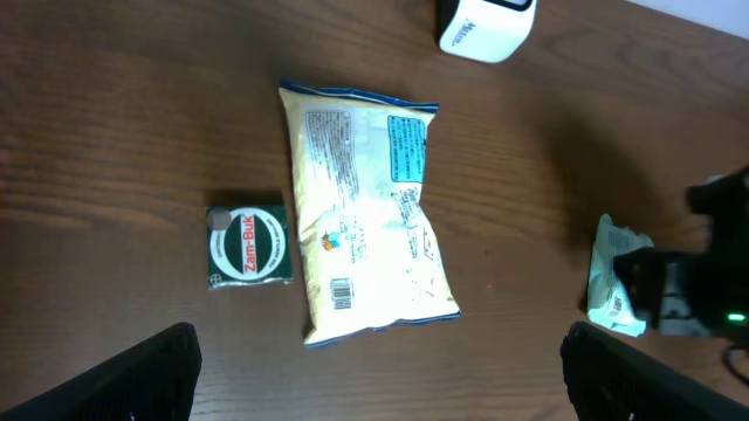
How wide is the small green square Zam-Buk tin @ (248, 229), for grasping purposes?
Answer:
6.0 cm
